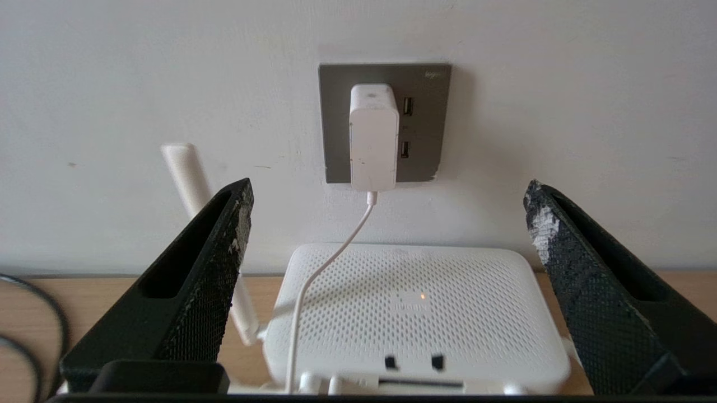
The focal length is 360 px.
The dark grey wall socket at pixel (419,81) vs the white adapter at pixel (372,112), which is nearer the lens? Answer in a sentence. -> Looking at the dark grey wall socket at pixel (419,81) and the white adapter at pixel (372,112), the camera sits closer to the white adapter.
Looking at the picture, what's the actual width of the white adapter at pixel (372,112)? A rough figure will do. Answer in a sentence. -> The white adapter at pixel (372,112) is roughly 3 centimetres across.
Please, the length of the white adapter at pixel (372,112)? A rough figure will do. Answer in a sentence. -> The true length of the white adapter at pixel (372,112), not its pixel size, is 6 centimetres.
